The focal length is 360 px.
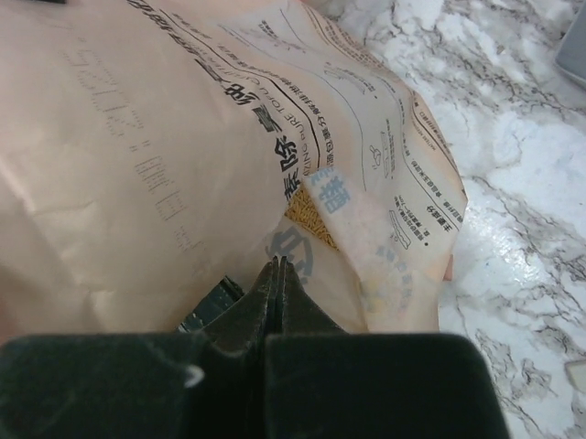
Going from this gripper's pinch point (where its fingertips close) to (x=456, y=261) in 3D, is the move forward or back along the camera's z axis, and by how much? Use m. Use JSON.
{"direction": "forward", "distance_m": 0.145}

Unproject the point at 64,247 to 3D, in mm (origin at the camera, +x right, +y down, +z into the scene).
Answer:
(-49, 5, 75)

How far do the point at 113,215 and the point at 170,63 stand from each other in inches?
1.97

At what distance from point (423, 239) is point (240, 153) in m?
0.131

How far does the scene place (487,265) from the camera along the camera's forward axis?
288 millimetres

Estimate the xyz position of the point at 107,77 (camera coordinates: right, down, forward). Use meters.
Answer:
(-0.046, -0.035, 0.087)

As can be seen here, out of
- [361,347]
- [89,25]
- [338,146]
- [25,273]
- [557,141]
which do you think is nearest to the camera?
[361,347]

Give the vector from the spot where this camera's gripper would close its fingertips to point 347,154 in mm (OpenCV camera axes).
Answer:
(29, -49, 6)

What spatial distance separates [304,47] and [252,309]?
14.4 cm

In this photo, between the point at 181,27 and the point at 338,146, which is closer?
the point at 181,27

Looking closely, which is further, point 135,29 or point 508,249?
point 508,249

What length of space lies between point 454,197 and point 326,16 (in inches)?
7.93

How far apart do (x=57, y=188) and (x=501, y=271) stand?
30.5cm

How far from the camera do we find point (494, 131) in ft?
0.924

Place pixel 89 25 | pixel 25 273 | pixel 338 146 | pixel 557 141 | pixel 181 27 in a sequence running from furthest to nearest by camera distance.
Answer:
pixel 557 141, pixel 338 146, pixel 181 27, pixel 89 25, pixel 25 273

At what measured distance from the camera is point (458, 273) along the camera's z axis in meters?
0.294

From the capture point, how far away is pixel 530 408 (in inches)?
11.24

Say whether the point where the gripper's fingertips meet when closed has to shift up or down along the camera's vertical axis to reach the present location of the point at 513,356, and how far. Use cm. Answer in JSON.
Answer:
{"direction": "down", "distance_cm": 8.9}

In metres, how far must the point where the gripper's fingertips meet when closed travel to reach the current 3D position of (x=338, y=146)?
0.056

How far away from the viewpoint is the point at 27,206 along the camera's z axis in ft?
0.232

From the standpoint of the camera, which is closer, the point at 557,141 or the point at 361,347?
the point at 361,347

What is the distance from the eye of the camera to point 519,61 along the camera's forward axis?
0.901 ft

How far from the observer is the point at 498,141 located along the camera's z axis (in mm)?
281

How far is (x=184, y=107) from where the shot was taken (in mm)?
97

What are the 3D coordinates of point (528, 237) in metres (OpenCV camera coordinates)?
(0.183, 0.013, 0.280)

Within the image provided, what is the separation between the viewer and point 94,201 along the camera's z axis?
78 mm

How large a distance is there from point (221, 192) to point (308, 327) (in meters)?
0.045
